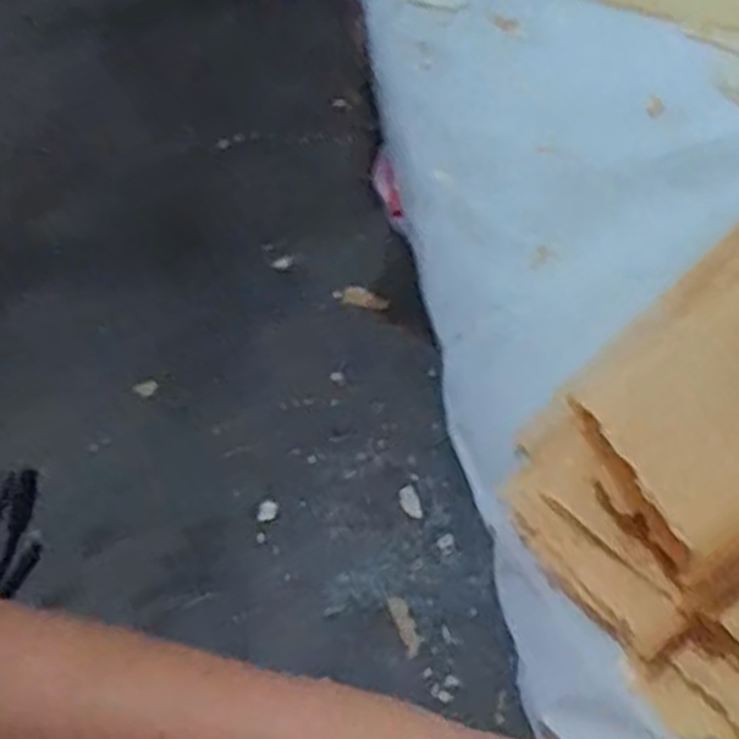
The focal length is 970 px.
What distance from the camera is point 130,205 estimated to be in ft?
4.49

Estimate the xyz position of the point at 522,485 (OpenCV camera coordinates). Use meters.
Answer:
(0.080, 0.060, 0.509)

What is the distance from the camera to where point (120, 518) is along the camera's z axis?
1183mm

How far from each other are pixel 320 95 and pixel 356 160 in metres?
0.10

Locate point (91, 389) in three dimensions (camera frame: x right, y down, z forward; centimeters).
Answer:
(-34.3, 2.1, 129.1)

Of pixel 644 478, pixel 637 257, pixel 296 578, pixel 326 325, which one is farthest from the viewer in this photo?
pixel 326 325

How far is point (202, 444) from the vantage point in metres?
1.22

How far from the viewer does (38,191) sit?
138.3cm

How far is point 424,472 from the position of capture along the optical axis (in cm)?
113.4

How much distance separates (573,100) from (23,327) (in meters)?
0.88

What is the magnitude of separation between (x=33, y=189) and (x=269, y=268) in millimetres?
349

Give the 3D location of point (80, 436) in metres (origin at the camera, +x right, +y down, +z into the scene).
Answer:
(-0.352, 0.080, 1.282)

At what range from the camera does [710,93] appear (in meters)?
0.59

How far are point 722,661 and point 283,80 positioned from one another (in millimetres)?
999

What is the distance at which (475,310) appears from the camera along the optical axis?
0.59 meters

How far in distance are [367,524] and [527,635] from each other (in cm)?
63.3

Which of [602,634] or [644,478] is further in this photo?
[602,634]

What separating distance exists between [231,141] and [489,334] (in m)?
0.85

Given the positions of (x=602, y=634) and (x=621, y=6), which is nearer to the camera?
(x=602, y=634)

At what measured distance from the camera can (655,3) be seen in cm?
63.7

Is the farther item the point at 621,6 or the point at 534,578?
the point at 621,6

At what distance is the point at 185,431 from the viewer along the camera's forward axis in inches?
48.54

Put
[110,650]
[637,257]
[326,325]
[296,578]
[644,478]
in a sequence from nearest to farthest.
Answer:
[110,650], [644,478], [637,257], [296,578], [326,325]
